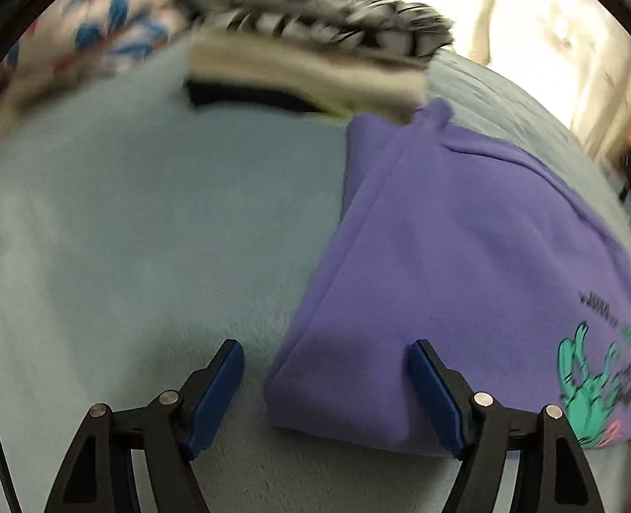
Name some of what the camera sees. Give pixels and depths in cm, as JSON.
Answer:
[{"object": "pale blue blanket", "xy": [127, 241], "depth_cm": 13.3}, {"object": "purple sweatshirt", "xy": [456, 250], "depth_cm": 13.1}]

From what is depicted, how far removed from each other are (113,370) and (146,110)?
0.278 metres

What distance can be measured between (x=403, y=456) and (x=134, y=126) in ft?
1.117

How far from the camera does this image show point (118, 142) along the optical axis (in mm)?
190

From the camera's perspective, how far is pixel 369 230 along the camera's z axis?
13.2 cm

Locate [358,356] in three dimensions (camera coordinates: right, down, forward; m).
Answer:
(0.017, 0.040, 0.101)

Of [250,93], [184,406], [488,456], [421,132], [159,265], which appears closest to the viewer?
[488,456]

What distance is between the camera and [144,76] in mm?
298

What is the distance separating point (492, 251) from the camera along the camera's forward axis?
129 millimetres

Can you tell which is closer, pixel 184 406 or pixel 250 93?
pixel 184 406

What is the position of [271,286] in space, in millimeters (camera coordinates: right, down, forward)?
(-22, 15, 132)

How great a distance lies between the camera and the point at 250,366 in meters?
0.109

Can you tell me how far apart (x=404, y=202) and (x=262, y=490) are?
0.529 feet

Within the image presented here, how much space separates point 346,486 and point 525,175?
0.774ft

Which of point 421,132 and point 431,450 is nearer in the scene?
point 431,450

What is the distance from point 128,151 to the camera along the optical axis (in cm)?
18.2

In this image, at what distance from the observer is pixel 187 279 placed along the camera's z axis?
12.7cm

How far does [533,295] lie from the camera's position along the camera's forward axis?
111mm
